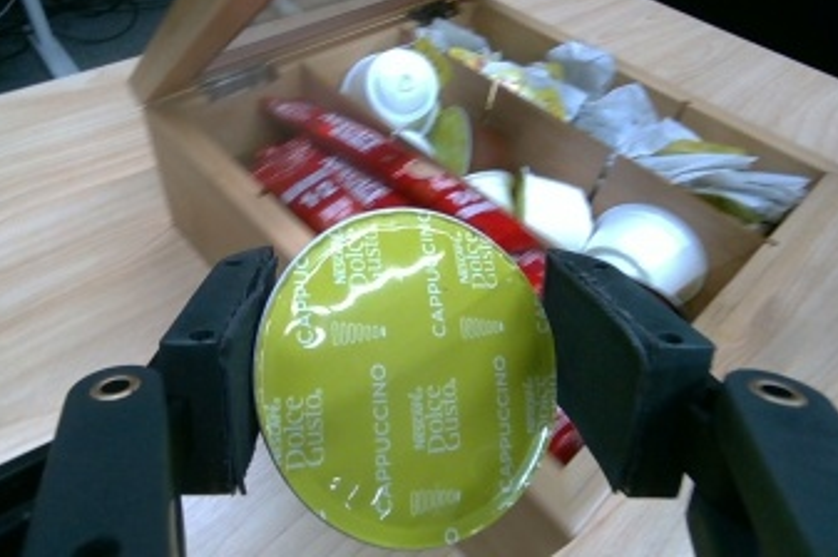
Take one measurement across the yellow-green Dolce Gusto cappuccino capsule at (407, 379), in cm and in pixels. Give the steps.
True size ≈ 4.3 cm
Edge pixels: (257, 379), (553, 379)
Size in the image = 553 − 257 = 296 px
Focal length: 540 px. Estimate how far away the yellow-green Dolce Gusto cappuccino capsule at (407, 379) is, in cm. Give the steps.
Distance from the camera = focal length × true size ÷ size in the image = 540 × 4.3 ÷ 296 = 7.8 cm
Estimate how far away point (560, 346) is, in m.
0.08
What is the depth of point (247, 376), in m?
0.07
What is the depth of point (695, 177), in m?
0.23
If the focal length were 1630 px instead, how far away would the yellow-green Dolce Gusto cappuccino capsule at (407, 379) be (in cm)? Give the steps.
Distance from the camera = focal length × true size ÷ size in the image = 1630 × 4.3 ÷ 296 = 23.7 cm
